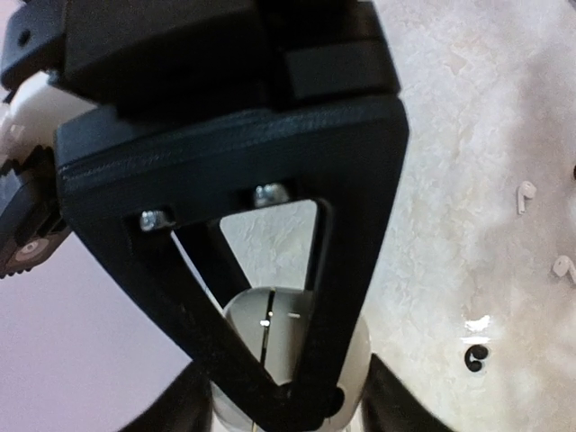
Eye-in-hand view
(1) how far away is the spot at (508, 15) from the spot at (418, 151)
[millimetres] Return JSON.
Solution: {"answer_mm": 245}
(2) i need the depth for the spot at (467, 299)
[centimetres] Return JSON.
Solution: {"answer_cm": 25.4}
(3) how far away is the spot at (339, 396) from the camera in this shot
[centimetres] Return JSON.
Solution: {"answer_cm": 7.2}
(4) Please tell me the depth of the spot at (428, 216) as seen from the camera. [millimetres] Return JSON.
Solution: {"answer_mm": 314}
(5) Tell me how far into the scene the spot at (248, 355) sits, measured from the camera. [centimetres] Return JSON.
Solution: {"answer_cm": 6.3}
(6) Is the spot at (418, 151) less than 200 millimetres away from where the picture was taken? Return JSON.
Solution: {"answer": false}
